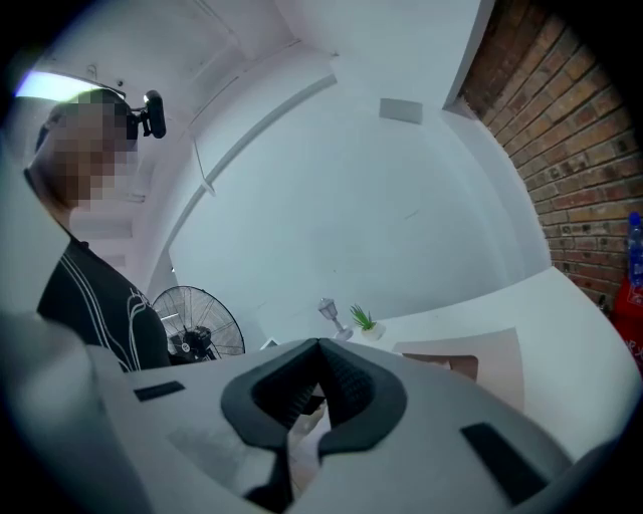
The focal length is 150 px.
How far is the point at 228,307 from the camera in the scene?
102.8 centimetres

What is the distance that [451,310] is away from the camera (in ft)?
1.122

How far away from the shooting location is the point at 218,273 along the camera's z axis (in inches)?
40.61

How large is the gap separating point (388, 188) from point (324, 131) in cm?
51.1

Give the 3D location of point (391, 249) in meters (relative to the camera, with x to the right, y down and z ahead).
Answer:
(0.332, -0.041, 0.690)

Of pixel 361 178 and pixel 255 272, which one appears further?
pixel 255 272

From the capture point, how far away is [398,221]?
0.671 meters

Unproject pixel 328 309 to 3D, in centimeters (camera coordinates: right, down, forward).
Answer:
(2.3, 19.9, 56.3)

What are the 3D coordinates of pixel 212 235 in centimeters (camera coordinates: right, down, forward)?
(-85.0, -17.5, 102.4)

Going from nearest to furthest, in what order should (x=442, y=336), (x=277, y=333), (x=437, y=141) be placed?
(x=442, y=336) → (x=437, y=141) → (x=277, y=333)

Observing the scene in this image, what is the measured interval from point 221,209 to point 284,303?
2.727 feet

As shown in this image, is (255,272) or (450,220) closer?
(450,220)

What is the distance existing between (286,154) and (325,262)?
696 millimetres

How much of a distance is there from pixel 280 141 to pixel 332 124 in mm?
337

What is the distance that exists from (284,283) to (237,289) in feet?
1.324

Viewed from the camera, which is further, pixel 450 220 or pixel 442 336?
pixel 450 220

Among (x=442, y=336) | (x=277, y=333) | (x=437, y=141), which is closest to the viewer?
(x=442, y=336)

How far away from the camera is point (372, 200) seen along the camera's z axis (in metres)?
0.698

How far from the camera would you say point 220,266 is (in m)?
1.019

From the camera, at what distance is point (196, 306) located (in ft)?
2.664

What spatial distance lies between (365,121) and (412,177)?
42.0 cm

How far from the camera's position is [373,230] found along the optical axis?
70.8 centimetres

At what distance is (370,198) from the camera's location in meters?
0.700
